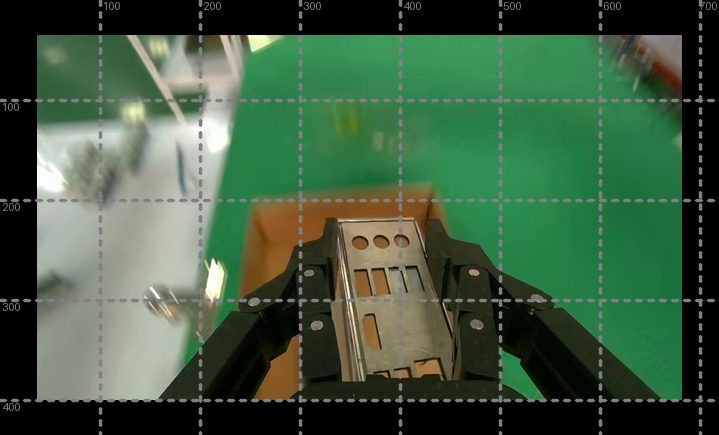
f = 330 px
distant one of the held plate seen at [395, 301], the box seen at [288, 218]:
box
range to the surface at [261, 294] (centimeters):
11.1
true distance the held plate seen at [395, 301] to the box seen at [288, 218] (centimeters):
21.2
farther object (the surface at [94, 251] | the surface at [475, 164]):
surface at [94, 251]
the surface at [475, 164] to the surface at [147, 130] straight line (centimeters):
58.1
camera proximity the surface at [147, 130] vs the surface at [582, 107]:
surface at [582, 107]
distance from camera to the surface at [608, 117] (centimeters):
43.3
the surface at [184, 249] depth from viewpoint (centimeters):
47.2
